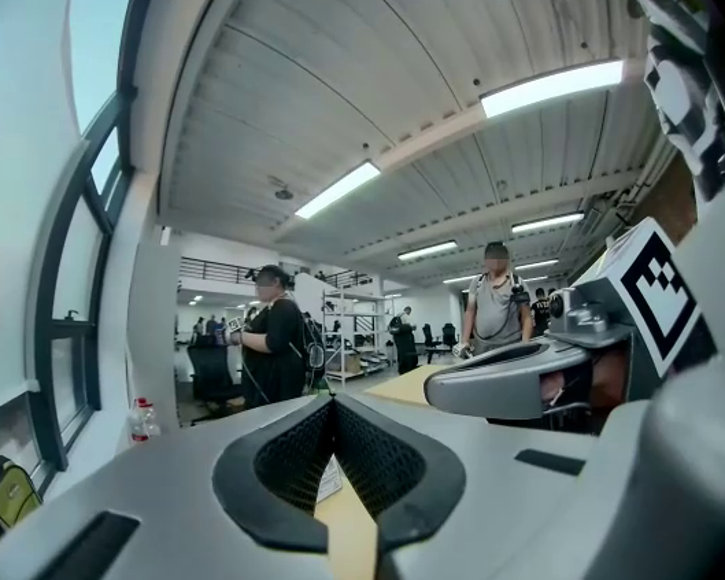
(1) Please estimate how far the surface at 463,292 lies from the surface at 435,198. A rough figure will do. Reply in plain English.
Solution: About 12 ft apart.
(2) Find the depth of the surface at 503,177. A rough figure will do. Reply in plain English.
Solution: Around 8 ft.
(3) The surface at 463,292 is how far from the camera? A rough figure will do. Reply in plain English.
Solution: Looks like 18 ft.
(4) If you measured from the camera, would the surface at 424,225 or the surface at 389,272 be closer? Reply in plain English.
Solution: Going with the surface at 424,225.
(5) Need depth of the surface at 418,284 from the camera. A rough figure will do. Reply in plain English.
Solution: 18 ft or so.
(6) Check whether the surface at 435,198 lies at a greater depth than the surface at 473,158. Yes or no?
Solution: Yes.
(7) How far do you reckon the surface at 473,158 is from the surface at 389,272? A rough figure will do. Reply in plain English.
Solution: ~11 ft
